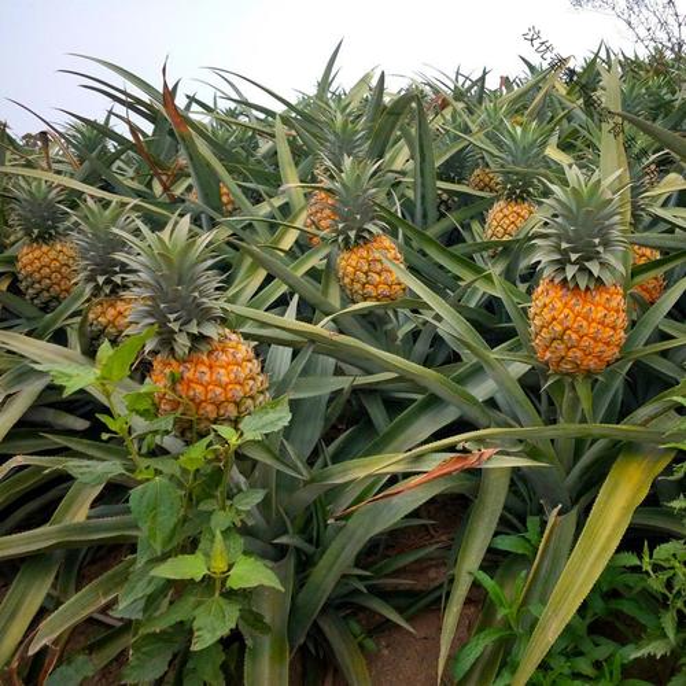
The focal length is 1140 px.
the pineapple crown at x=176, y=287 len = 0.15 m
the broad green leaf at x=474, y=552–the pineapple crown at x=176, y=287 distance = 0.45 m
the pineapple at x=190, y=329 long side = 0.23 m
